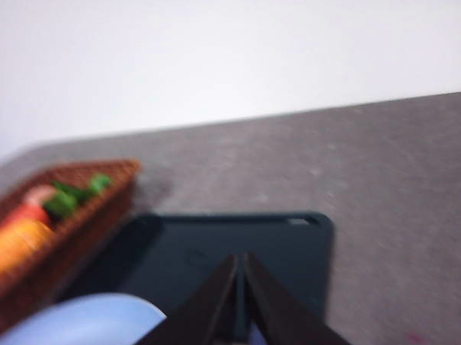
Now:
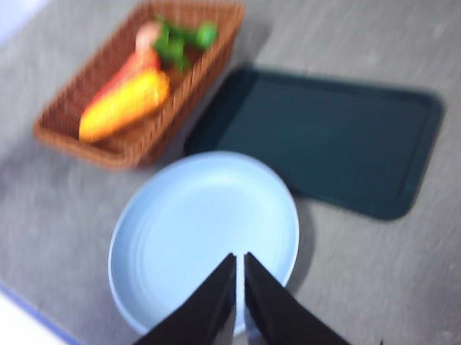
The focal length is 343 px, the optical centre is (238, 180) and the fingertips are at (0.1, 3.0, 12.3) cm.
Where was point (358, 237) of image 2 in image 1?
out of view
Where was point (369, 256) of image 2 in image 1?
out of view
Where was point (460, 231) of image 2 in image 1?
[382, 344]
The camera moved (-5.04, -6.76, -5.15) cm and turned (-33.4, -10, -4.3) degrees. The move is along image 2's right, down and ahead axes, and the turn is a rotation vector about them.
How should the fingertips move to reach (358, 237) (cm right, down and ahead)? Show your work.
In image 1: out of view, so can't triangulate
Depth ≈ 31.8 cm
Right of the camera = (x - centre x) × depth / focal length = (358 - 238) × 31.8 / 343 = 11.1 cm
Down from the camera = (y - centre y) × depth / focal length = (237 - 180) × 31.8 / 343 = 5.3 cm
From the fingertips = (right, down, depth) - fingertips = (11.1, 5.3, 31.8) - (0.1, 3.0, 12.3) = (11.0, 2.3, 19.5) cm
Between the fingers? no
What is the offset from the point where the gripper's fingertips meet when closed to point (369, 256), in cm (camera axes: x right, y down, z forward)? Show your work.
In image 1: out of view, so can't triangulate
Depth ≈ 30.7 cm
Right of the camera = (x - centre x) × depth / focal length = (369 - 238) × 30.7 / 343 = 11.7 cm
Down from the camera = (y - centre y) × depth / focal length = (256 - 180) × 30.7 / 343 = 6.8 cm
From the fingertips = (right, down, depth) - fingertips = (11.7, 6.8, 30.7) - (0.1, 3.0, 12.3) = (11.6, 3.8, 18.4) cm
Between the fingers? no
